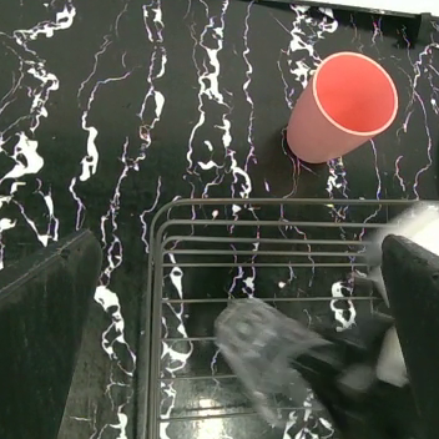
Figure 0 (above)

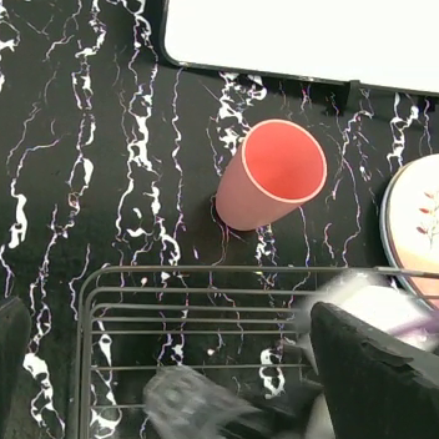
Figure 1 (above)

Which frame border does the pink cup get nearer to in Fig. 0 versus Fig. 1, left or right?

Right.

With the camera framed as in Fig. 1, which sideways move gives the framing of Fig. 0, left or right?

Left.

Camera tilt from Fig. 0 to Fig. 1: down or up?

Up.

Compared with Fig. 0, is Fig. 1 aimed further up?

Yes.

